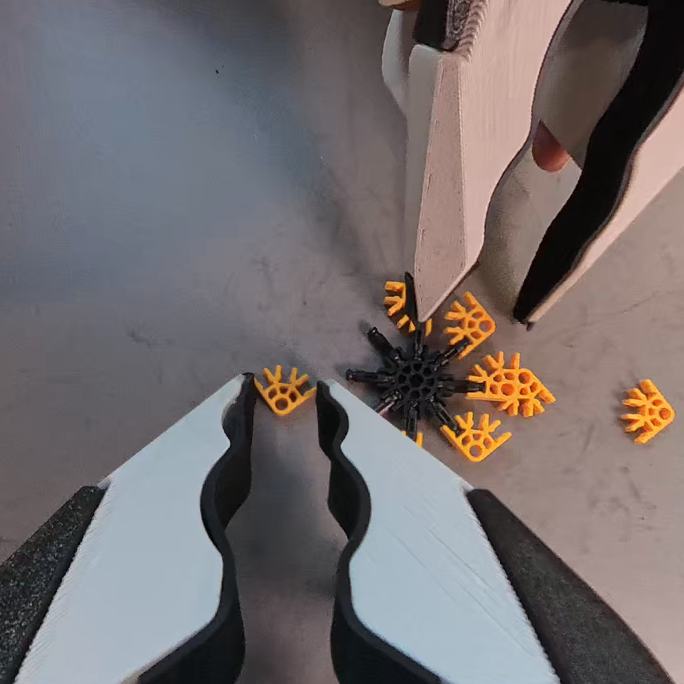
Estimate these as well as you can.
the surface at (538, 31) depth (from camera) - 114 mm
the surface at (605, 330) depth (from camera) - 178 mm
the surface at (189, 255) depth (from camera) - 163 mm
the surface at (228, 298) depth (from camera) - 161 mm
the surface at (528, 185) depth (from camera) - 188 mm
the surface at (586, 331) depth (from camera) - 177 mm
